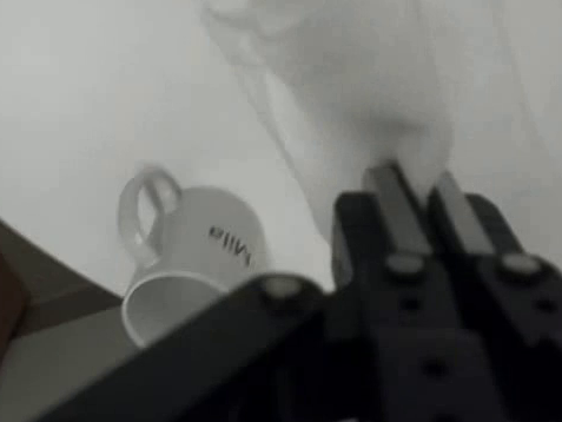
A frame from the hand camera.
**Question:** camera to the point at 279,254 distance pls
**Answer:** About 65.7 cm.

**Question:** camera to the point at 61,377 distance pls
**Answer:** About 145.3 cm.

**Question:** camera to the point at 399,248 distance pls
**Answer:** About 14.0 cm.

